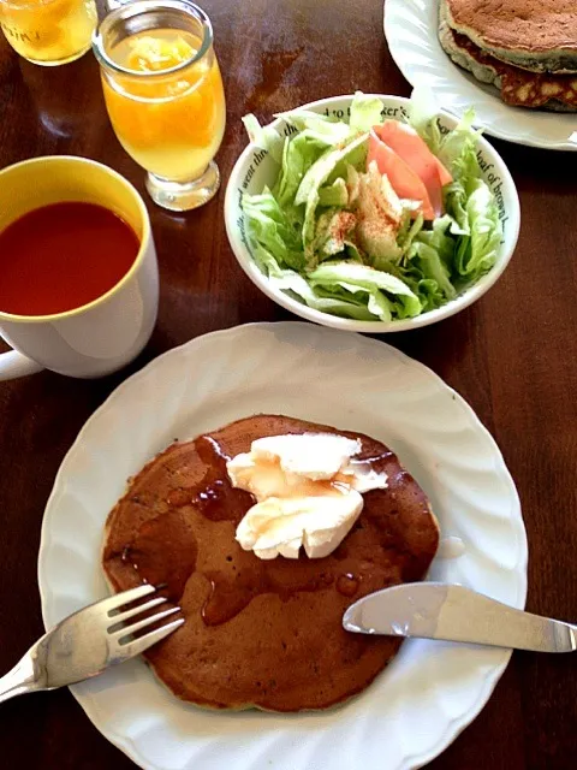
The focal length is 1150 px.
(1) To pick up the white salad bowl, how wide is it across? Tell me briefly.
Solution: Close to 155 mm.
(2) What depth would a depth sensor at the camera report for the white salad bowl? Answer in a sentence.
Solution: It's about 635 mm away.
(3) Planning a pinch grasp on the pancake at [251, 593]: how wide is it? Tell me briefly.
Solution: About 145 mm.
(4) From where this photo was taken, how far away is the pancake at [251, 593]? Tell me briefly.
Solution: 534 mm or so.
